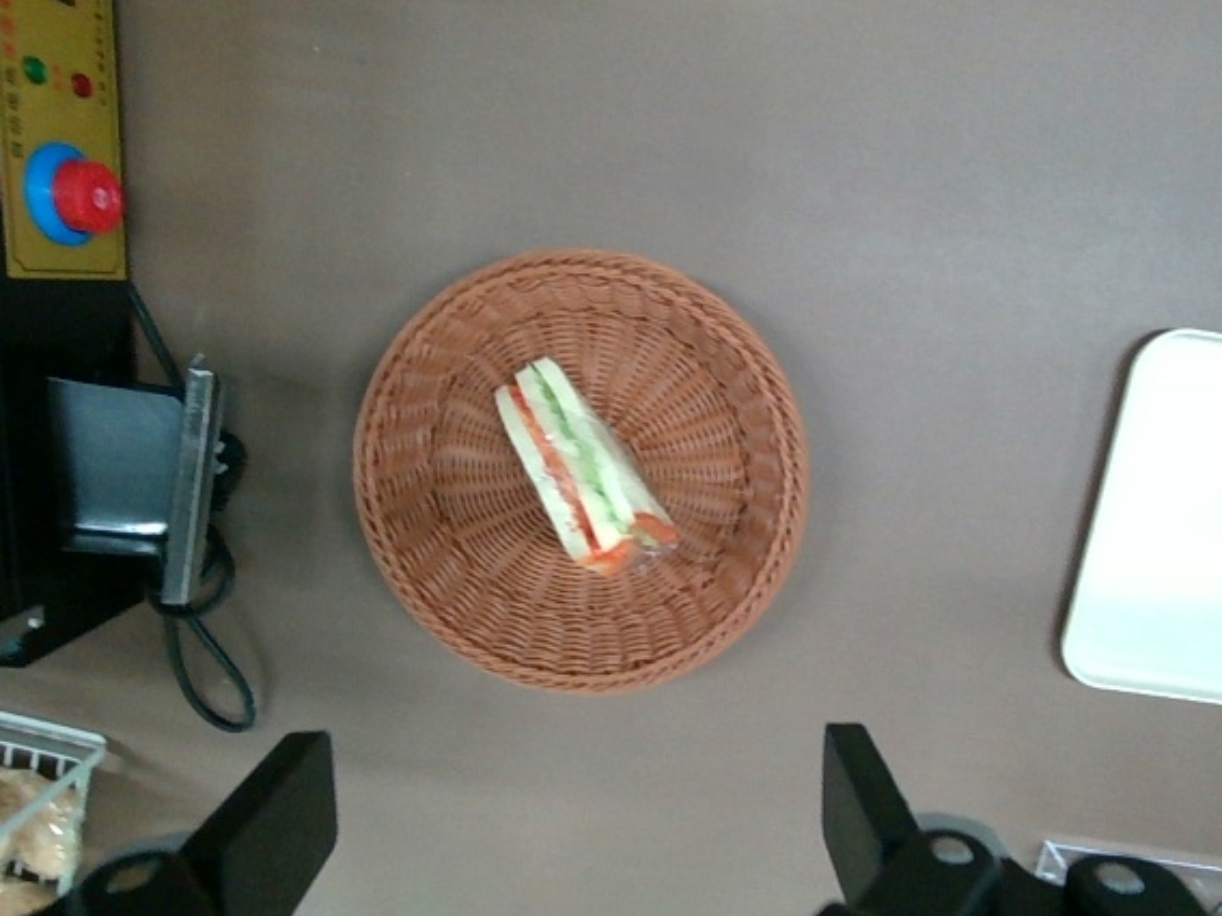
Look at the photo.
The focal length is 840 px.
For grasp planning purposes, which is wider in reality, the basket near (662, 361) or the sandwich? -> the basket
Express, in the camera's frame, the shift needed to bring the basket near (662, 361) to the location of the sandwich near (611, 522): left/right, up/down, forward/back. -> left 2.6 centimeters, then down 10.2 centimeters, then back 8.5 centimeters
